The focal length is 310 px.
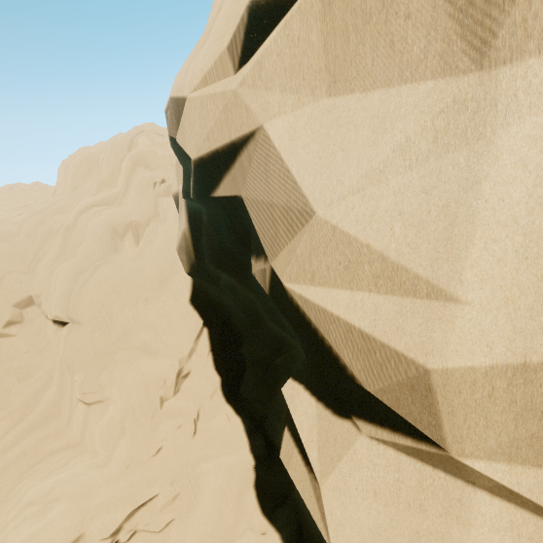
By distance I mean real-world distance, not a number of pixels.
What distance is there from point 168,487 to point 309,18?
467 inches

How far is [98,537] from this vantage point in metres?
8.66

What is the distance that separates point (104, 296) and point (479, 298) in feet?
37.0

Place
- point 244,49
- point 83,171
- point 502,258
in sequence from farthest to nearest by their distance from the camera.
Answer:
1. point 83,171
2. point 244,49
3. point 502,258

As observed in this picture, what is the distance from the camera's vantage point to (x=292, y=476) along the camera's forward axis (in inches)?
118

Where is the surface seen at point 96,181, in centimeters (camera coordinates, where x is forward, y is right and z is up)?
(1381, -756, 390)

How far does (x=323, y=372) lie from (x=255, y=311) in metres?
5.77

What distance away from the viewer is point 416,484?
1935 mm

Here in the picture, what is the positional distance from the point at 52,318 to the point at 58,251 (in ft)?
8.53

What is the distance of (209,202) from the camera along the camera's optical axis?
13.0 ft

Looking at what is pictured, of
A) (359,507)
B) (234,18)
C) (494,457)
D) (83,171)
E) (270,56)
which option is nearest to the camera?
(494,457)

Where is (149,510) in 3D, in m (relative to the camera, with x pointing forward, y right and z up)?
(9.72, -3.81, -7.49)

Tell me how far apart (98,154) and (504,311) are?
17.0 m

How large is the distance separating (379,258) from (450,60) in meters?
1.00

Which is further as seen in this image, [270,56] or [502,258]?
[270,56]

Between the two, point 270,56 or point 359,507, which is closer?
point 359,507

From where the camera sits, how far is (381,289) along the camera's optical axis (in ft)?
5.69

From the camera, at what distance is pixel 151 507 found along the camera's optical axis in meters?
9.72

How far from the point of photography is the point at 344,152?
6.31ft

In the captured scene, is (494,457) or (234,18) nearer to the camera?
(494,457)

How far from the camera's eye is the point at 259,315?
8232 millimetres

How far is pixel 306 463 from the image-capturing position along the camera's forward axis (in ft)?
9.28

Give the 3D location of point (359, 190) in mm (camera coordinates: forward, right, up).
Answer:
(1831, 522, 477)
